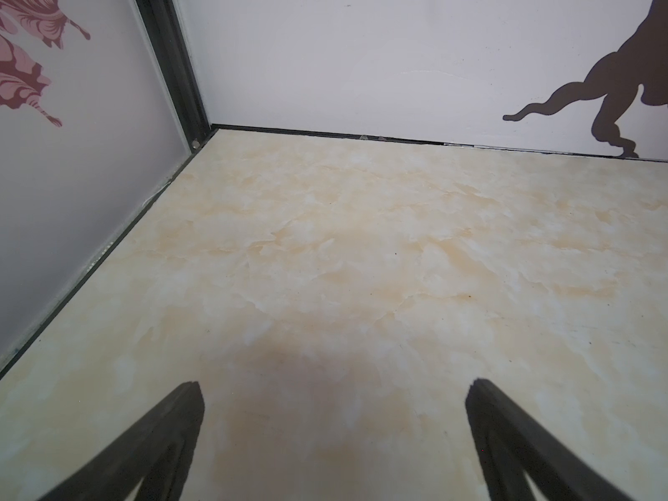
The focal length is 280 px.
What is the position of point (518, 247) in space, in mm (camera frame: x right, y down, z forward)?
(171, -3, 261)

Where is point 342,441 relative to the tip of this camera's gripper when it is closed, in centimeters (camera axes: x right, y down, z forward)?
(0.6, 5.4, 6.5)

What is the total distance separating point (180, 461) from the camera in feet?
0.287

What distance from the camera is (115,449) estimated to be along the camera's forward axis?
0.066m

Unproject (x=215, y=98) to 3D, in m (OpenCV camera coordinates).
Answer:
(-0.181, -0.217, 0.416)

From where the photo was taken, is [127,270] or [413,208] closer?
[127,270]

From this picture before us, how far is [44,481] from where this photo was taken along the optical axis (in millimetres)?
147

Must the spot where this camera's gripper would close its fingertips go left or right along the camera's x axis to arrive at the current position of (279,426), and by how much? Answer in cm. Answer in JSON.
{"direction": "left", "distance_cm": 3.1}

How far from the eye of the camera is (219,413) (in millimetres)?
169

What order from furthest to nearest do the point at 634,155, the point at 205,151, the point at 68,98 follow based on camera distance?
the point at 634,155 > the point at 205,151 > the point at 68,98

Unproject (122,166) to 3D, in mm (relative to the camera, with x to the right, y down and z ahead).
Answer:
(-248, -93, 320)

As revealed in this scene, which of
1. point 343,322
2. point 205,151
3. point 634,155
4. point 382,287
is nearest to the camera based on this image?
point 343,322

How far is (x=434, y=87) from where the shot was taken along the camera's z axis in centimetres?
37.6

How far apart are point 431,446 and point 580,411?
0.319ft

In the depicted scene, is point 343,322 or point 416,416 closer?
point 416,416

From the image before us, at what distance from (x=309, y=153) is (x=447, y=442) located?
1.020 ft

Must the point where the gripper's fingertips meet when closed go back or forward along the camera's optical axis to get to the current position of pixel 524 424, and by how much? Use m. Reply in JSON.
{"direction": "back", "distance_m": 0.021}

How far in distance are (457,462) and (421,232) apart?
0.169m

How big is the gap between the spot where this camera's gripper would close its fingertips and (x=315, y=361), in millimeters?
96

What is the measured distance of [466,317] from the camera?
21.4 centimetres

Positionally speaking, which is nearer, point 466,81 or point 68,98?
point 68,98

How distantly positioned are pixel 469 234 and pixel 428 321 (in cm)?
10.6

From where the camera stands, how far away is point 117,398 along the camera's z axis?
17.2cm

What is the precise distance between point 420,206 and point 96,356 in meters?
0.295

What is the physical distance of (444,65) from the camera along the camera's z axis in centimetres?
35.9

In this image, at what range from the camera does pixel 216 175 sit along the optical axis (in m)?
0.326

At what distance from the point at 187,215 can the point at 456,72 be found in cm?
37.0
